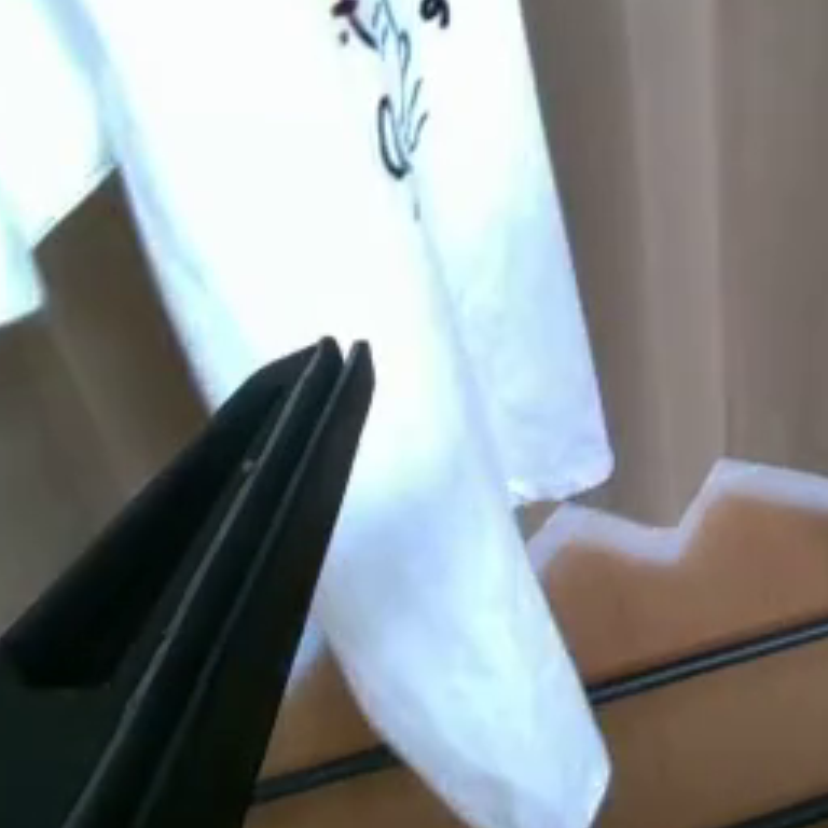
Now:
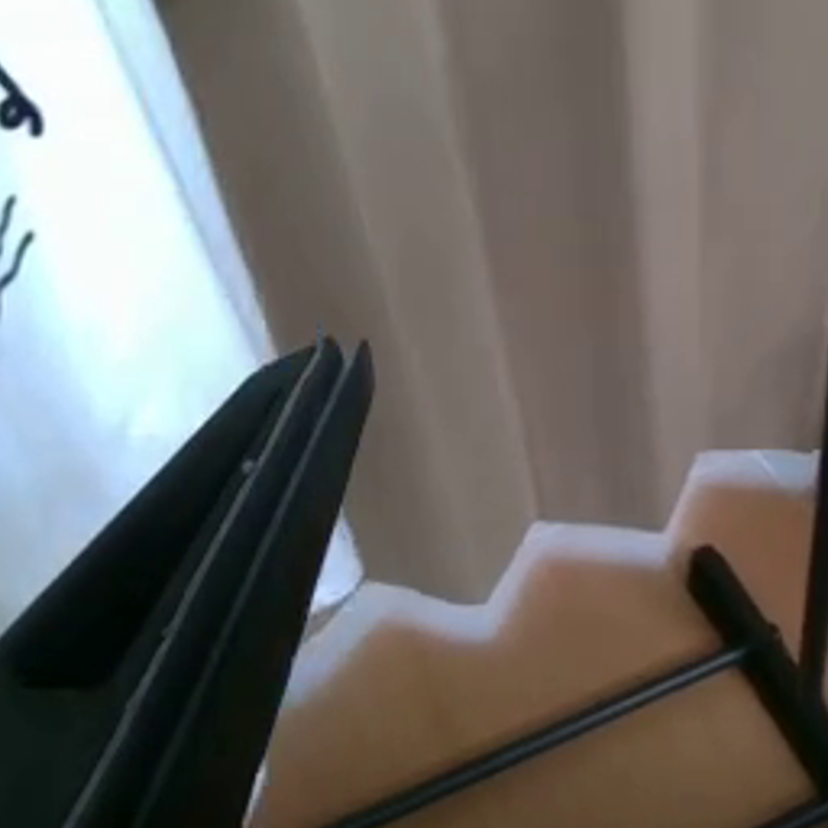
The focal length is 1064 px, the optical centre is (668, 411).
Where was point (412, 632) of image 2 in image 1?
[601, 550]
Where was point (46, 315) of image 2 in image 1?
[430, 184]
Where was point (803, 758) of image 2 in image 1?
out of view
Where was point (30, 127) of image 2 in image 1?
[440, 20]
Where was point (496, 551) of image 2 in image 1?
[689, 480]
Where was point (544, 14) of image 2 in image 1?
out of view
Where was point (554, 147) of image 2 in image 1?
[804, 100]
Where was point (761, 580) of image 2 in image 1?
out of view
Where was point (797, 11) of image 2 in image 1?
out of view
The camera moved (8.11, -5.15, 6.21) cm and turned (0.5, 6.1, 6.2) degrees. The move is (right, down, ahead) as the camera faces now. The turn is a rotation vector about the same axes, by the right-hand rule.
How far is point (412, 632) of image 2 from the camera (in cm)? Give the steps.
Match in image 1: (601, 550)
Lens distortion: small
With the camera's turn undone = (601, 550) rotated by (-0.5, -6.1, -6.2) degrees = (502, 574)
Shift in x = 502 - 412 = 90 px
Pixels from centre = 502 - 668 = -166 px
Depth = (focal length * move right - pixels from centre * move ahead) / shift = (1064 * 8.11 - (-166) * 6.21) / 90 = (8629.04 - (-1030.86)) / 90 = 9659.9 / 90 = 107.3 cm
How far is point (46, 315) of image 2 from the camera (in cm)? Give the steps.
Match in image 1: (430, 184)
Lens distortion: small
With the camera's turn undone = (430, 184) rotated by (-0.5, -6.1, -6.2) degrees = (285, 221)
Shift in x = 285 - 46 = 239 px
Pixels from centre = 285 - 668 = -383 px
Depth = (focal length * move right - pixels from centre * move ahead) / shift = (1064 * 8.11 - (-383) * 6.21) / 239 = (8629.04 - (-2378.43)) / 239 = 11007.47 / 239 = 46.1 cm
